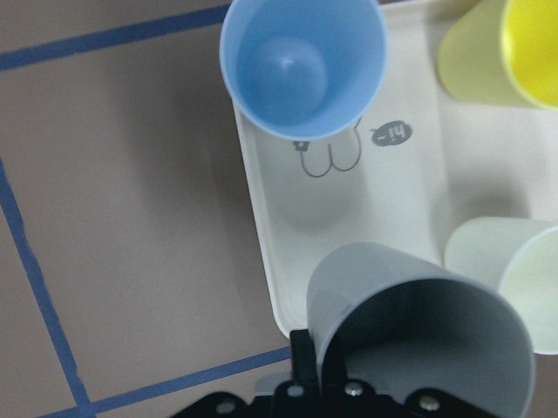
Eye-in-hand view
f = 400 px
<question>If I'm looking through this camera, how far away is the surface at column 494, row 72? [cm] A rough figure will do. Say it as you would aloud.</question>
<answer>twenty centimetres</answer>
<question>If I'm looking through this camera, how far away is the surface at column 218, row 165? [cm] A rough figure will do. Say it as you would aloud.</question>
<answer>twenty-seven centimetres</answer>
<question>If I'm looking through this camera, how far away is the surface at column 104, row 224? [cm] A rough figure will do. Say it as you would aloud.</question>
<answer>twenty-seven centimetres</answer>
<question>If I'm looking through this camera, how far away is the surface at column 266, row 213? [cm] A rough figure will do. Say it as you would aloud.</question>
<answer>twenty-eight centimetres</answer>
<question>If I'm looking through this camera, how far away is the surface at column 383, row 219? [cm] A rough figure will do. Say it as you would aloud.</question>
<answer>twenty-nine centimetres</answer>
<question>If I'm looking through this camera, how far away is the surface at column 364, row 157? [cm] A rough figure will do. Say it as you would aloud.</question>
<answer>twenty-eight centimetres</answer>
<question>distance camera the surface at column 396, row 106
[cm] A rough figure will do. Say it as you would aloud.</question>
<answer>twenty-eight centimetres</answer>
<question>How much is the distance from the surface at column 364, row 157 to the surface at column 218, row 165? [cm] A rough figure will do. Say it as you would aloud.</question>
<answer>ten centimetres</answer>
